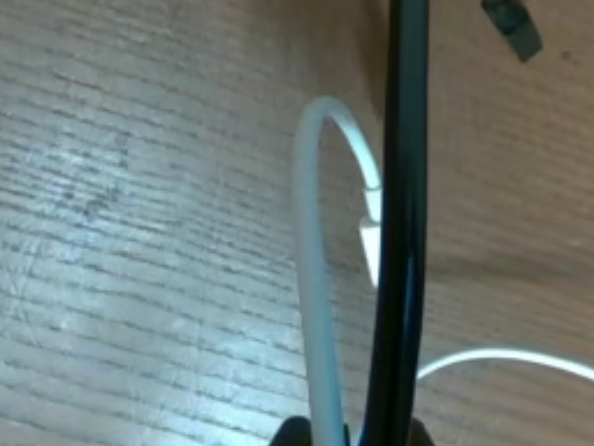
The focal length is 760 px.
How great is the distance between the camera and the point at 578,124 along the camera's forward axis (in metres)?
0.203

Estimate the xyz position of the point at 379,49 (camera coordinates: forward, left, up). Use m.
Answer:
(0.193, -0.022, 0.045)

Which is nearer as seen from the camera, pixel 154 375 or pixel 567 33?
pixel 567 33

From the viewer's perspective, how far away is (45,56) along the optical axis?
188 millimetres

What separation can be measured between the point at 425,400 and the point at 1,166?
0.137 metres

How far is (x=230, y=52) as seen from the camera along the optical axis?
0.626ft

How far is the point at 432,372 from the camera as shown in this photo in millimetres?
227

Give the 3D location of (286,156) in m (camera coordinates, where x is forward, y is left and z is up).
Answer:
(0.201, 0.002, 0.018)

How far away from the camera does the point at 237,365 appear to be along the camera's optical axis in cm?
22.1

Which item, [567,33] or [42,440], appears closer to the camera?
[567,33]

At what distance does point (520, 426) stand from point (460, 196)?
81 millimetres

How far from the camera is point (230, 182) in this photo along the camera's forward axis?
0.202 metres

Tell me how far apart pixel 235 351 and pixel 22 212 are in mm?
69

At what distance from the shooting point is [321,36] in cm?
19.1

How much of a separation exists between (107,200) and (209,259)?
0.031 metres

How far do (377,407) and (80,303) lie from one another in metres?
0.141

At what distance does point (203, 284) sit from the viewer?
0.212 m

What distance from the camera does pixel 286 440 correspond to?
3.38 inches

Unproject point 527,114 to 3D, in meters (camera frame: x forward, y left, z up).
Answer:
(0.201, -0.063, 0.029)

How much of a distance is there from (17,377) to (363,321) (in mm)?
98
